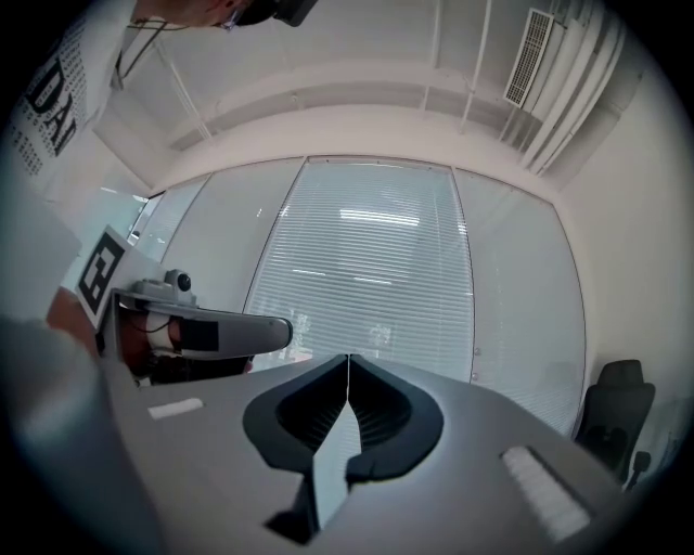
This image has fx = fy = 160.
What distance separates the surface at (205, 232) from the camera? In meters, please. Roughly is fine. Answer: I'd estimate 0.99 meters.
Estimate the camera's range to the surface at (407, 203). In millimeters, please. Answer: It's about 914 millimeters away.
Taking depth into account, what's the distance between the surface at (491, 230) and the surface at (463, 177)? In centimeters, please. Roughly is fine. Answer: About 47 centimeters.
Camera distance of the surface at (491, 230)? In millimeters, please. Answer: It's 816 millimeters away.
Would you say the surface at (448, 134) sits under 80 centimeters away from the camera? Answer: No.
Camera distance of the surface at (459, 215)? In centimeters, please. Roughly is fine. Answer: 86 centimeters, roughly.
